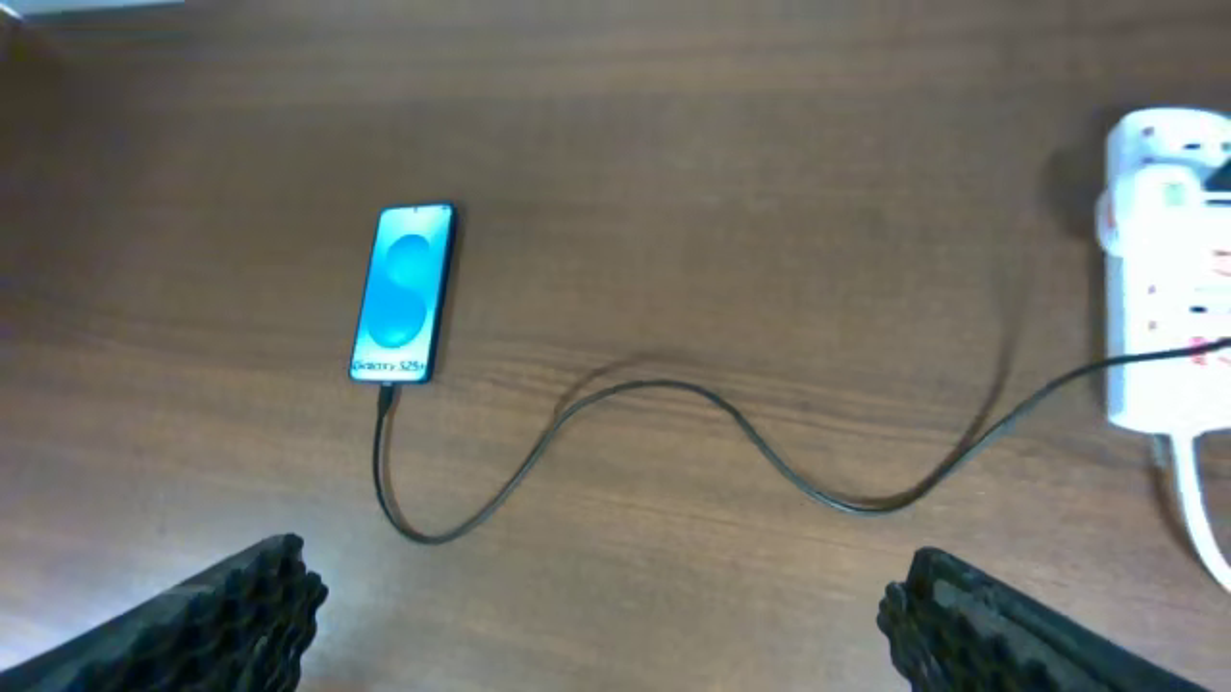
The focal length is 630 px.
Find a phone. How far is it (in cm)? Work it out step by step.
Position in the image: (416, 229)
Edge pixels: (389, 382), (418, 204)
Size in pixels = sqrt((418 - 389)^2 + (382 - 204)^2) = 180 px
Real size: about 16.0 cm
Distance from the camera = focal length * real size / size in pixels = 630 * 16.0 / 180 = 56.0 cm
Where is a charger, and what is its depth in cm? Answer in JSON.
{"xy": [1164, 202], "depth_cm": 35.5}
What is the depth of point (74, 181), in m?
0.69
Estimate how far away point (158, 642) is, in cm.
6.4
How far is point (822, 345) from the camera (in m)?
0.44
